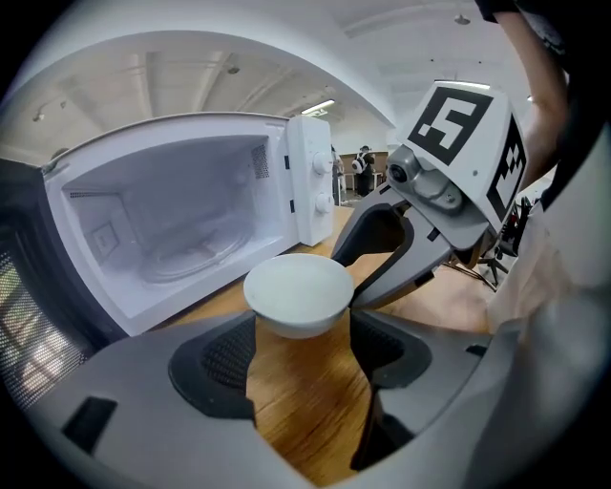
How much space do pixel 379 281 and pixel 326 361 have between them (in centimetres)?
9.8

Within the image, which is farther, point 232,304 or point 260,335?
point 232,304

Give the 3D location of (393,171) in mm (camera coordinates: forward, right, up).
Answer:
(101, 74, 59)

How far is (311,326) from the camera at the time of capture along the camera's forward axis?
84 mm

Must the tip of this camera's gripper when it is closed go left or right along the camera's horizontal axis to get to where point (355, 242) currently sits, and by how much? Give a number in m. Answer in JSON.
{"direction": "right", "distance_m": 0.051}

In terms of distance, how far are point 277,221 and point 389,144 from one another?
4794 millimetres

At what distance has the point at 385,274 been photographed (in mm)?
101

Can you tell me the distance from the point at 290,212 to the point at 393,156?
7.93 inches

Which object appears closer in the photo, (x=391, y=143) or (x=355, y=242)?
(x=355, y=242)

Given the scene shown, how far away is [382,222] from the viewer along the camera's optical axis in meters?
0.144

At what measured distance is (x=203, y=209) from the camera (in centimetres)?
37.3

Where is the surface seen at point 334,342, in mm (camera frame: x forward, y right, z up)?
(138, 34, -109)

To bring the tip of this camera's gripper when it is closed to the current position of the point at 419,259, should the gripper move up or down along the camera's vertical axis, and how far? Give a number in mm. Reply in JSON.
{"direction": "up", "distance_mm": 42}

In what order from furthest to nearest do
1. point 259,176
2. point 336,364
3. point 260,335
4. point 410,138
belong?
point 259,176 > point 260,335 > point 336,364 > point 410,138

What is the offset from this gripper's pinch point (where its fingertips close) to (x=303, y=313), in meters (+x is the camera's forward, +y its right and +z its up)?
(-0.019, -0.008, 0.006)

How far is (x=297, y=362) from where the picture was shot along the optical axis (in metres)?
0.121

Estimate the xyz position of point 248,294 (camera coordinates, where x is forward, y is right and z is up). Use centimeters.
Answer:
(9.9, -4.0, -3.8)

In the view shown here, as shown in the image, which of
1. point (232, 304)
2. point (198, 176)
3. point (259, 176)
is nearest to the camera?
point (232, 304)

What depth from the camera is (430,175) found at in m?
0.081

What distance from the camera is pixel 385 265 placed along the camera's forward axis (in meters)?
0.103

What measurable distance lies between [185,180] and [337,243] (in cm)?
42.5

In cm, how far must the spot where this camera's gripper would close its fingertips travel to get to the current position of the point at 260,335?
9.1

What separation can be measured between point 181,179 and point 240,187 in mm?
182

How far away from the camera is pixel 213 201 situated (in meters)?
0.384

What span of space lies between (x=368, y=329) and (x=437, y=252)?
0.067 meters

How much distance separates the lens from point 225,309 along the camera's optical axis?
18.5 cm

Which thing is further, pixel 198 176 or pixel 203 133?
pixel 198 176
